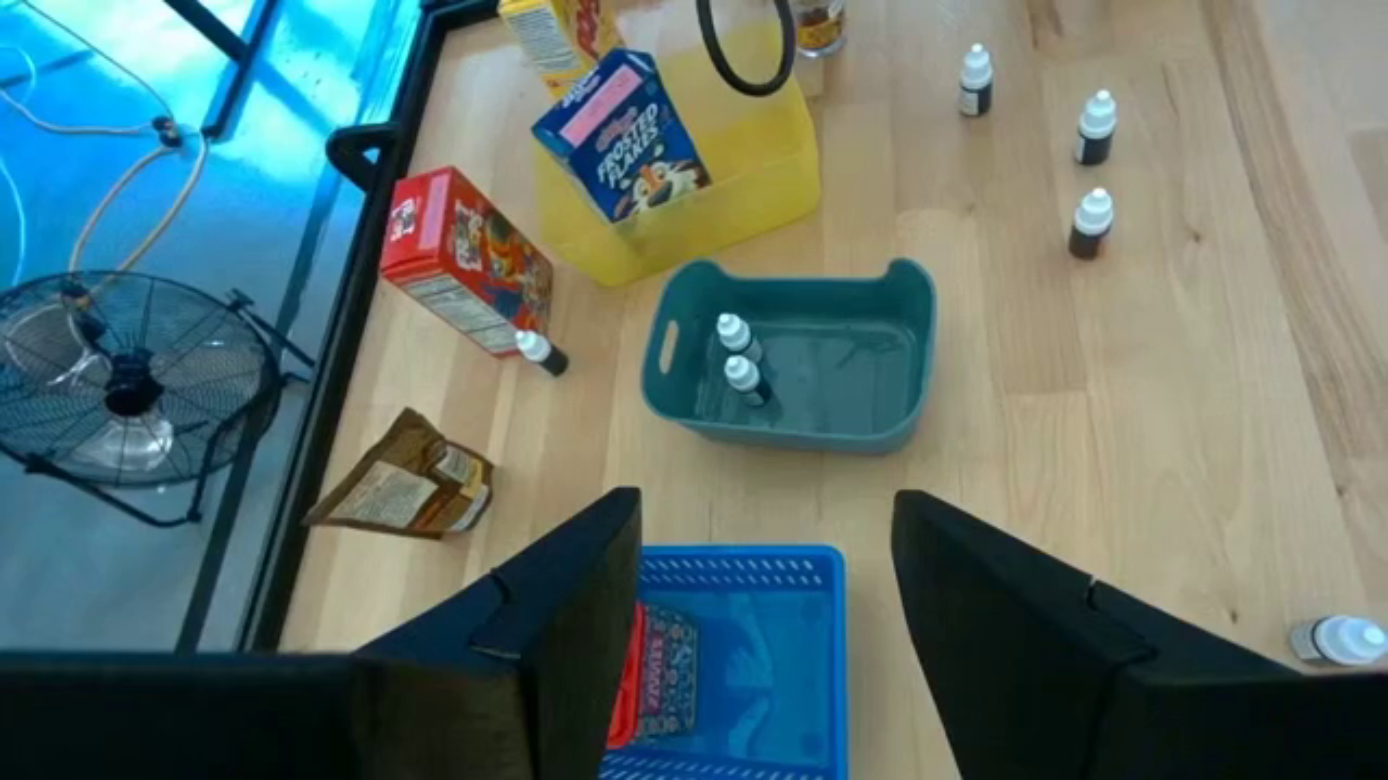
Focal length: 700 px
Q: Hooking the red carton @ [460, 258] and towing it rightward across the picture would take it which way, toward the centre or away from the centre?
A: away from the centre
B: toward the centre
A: B: toward the centre
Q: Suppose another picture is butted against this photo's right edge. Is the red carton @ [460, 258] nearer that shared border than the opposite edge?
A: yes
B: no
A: B: no
